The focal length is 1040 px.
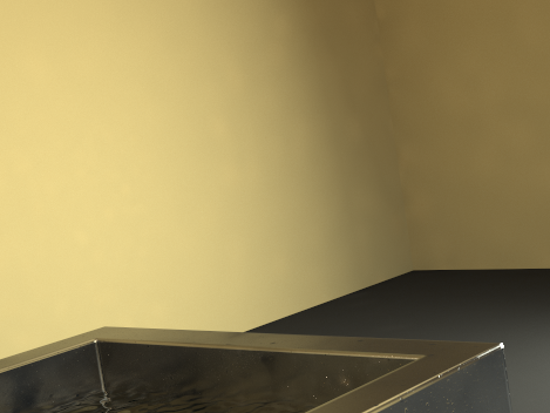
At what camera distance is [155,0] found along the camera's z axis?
18.2 feet

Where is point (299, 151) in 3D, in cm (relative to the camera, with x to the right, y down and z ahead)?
(15, -33, 627)

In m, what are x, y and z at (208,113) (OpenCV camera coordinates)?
(-0.37, -0.51, 5.77)

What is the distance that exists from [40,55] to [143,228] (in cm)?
101

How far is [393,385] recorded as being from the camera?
5.00 feet

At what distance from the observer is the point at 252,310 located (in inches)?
233

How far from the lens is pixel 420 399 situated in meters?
1.50

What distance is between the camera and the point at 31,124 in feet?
16.3

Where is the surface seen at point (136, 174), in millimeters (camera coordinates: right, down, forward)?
(-708, -166, 5392)

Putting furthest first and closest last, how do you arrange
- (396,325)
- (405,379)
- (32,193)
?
(396,325) → (32,193) → (405,379)

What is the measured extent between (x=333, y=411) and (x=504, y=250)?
522 cm

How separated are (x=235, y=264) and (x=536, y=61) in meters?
2.15

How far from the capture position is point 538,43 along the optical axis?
20.0 feet

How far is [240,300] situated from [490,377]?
4275mm

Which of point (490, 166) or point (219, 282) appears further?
point (490, 166)

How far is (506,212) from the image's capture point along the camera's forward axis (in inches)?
253

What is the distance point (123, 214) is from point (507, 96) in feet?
8.17

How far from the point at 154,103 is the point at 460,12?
83.3 inches

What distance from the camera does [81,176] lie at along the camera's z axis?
5.15m

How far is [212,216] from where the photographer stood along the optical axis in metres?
5.75

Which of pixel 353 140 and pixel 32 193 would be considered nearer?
pixel 32 193

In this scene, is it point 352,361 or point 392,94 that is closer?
point 352,361

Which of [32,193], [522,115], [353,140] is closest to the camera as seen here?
[32,193]
